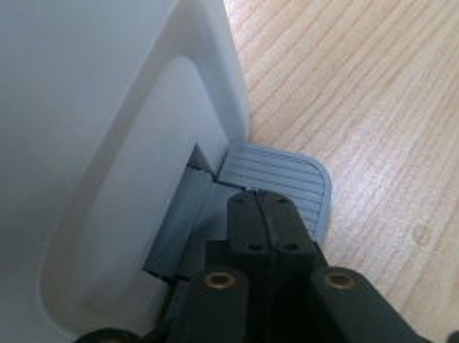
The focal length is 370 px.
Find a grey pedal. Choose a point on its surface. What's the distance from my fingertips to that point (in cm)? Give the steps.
Where the fingertips would meet: at (251, 226), depth: about 11.4 cm
Grey pedal: at (279, 182), depth: about 12.1 cm
Forward = object depth - fingertip depth = 12.1 - 11.4 = 0.7 cm
Right of the fingertips: about 1.0 cm
Down from the fingertips: about -1.4 cm
Distance = sqrt(forward^2 + right^2 + down^2) = sqrt(0.7^2 + 1.0^2 + (-1.4)^2) = 1.9 cm
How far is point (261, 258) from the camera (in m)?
0.075
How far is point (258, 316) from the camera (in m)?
0.077
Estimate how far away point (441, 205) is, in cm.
11.5
